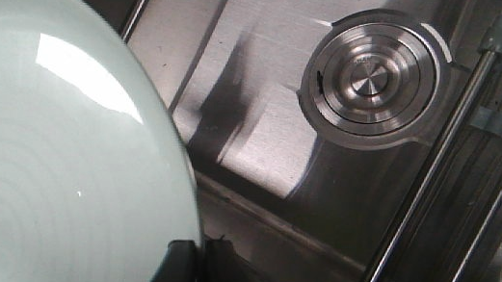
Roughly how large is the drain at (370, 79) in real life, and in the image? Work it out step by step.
True span ≈ 12.4 cm
Edges: (345, 144), (395, 16)
Apparent span = sqrt((395 - 345)^2 + (144 - 16)^2) = 137 px
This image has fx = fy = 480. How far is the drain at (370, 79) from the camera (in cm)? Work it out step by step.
Depth = focal length * true span / apparent span = 480 * 12.4 / 137 = 43.4 cm
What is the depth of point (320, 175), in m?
0.454
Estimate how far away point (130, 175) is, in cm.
14.6
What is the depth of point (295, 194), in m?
0.461
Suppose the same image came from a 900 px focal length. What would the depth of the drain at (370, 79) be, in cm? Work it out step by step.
Depth = focal length * true span / apparent span = 900 * 12.4 / 137 = 81.5 cm
